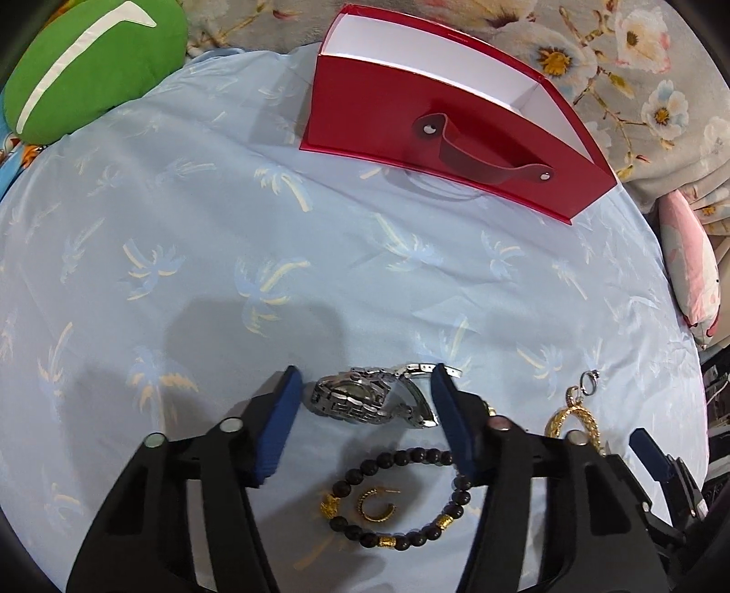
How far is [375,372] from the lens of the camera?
12.9cm

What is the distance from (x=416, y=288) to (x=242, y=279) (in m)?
0.100

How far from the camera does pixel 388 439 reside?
0.392ft

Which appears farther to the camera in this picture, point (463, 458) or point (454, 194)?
point (454, 194)

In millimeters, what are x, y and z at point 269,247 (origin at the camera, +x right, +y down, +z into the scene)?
(-56, -29, 156)

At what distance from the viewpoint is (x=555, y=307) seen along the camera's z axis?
0.634 feet

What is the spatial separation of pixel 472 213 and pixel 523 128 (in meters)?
0.090

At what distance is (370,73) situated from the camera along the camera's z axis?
148 millimetres

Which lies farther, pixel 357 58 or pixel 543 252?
pixel 357 58

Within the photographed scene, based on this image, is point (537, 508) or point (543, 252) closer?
point (537, 508)

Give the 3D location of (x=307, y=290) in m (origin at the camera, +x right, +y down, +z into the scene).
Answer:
(-0.031, -0.003, 0.149)

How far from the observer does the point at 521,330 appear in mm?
171

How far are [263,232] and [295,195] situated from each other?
4.0 cm

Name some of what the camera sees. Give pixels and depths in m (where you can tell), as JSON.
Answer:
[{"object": "black bead bracelet", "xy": [401, 492]}, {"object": "red box", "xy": [411, 113], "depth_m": 0.180}, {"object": "silver watch", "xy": [365, 399], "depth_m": 0.116}, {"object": "gold hoop earring", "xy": [376, 504]}]

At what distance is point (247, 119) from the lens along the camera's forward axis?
22.3 cm

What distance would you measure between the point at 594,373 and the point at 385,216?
0.214 metres

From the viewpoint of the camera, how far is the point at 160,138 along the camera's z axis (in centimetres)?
18.5

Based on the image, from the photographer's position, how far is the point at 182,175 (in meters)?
0.168
